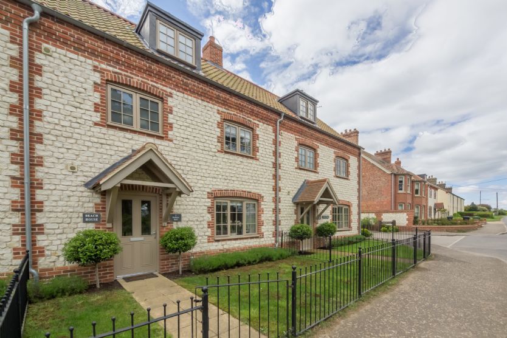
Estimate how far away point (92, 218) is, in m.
4.35
